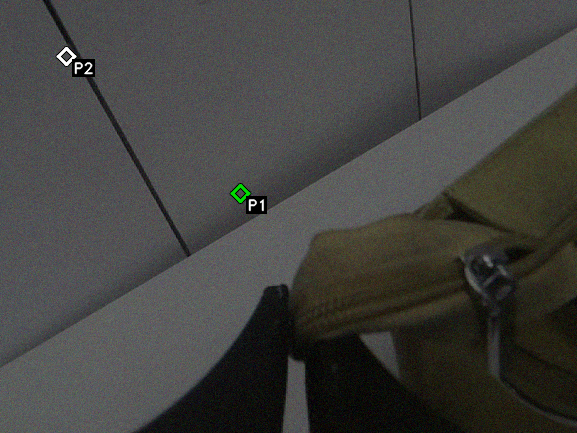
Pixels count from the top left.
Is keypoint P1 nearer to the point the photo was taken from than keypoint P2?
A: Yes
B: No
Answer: B
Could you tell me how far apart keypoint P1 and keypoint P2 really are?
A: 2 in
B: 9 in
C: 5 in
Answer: B
